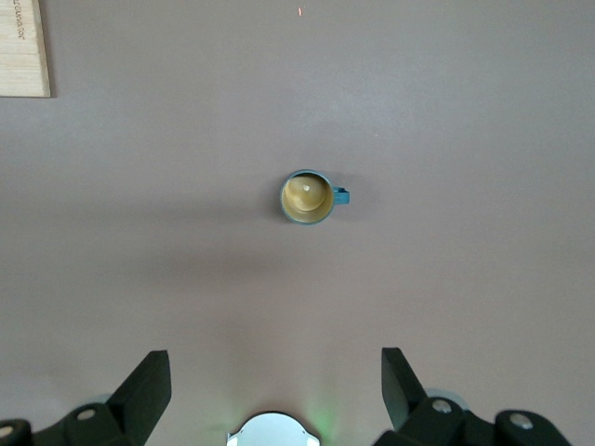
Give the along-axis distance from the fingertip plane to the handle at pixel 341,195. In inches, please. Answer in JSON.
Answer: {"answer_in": 17.0}
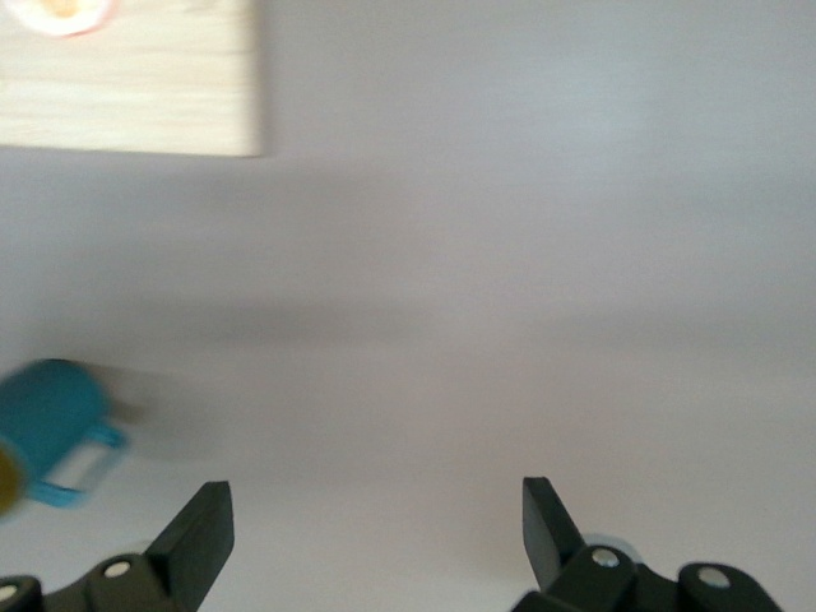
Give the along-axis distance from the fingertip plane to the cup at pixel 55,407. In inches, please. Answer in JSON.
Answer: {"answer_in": 7.2}
